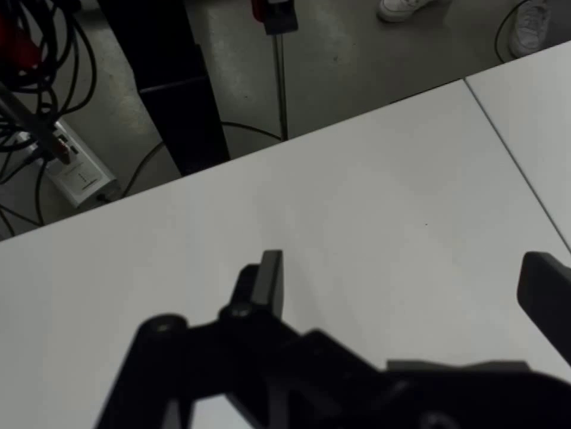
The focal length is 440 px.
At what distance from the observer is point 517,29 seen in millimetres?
1264

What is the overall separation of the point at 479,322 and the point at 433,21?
4.210 feet

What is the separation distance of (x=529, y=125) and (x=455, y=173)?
0.08 meters

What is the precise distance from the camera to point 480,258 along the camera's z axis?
34.6 cm

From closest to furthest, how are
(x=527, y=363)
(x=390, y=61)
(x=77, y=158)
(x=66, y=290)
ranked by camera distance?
1. (x=527, y=363)
2. (x=66, y=290)
3. (x=77, y=158)
4. (x=390, y=61)

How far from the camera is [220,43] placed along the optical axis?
1421 mm

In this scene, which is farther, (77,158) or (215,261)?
(77,158)

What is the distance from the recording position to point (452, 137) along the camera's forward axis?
0.38 m

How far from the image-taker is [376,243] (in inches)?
14.01

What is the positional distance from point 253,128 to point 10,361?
1061 mm

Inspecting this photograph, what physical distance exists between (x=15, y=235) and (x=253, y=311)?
133.5 cm

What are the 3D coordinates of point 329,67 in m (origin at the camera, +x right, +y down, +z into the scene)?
(0.136, -0.446, 1.319)

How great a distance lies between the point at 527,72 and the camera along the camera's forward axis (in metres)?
0.39

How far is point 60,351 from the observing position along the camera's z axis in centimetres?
33.6

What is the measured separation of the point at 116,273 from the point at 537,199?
0.35 m

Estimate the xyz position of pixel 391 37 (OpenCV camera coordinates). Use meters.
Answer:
(0.330, -0.552, 1.343)

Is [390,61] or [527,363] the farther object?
[390,61]

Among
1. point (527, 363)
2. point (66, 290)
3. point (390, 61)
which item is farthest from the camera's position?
point (390, 61)

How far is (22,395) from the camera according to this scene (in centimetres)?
32.7

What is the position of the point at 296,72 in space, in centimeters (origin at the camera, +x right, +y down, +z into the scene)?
(3.5, -42.9, 132.0)

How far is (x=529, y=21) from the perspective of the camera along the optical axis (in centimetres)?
124.6

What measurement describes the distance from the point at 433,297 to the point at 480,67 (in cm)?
120.4
